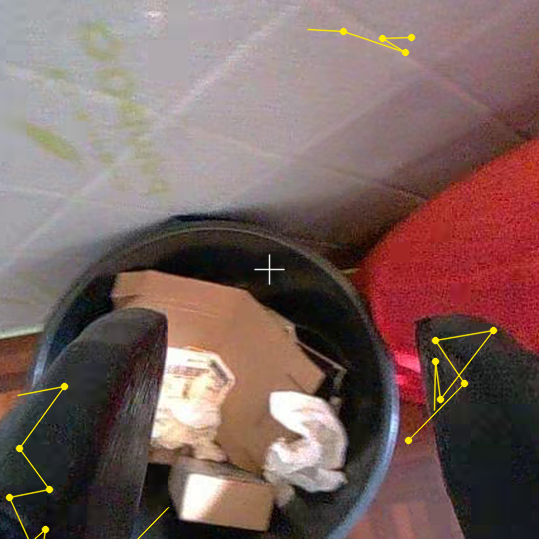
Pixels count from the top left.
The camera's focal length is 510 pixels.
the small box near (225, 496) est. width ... 6 cm
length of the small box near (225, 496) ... 10 cm
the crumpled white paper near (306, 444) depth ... 45 cm
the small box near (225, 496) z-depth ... 46 cm
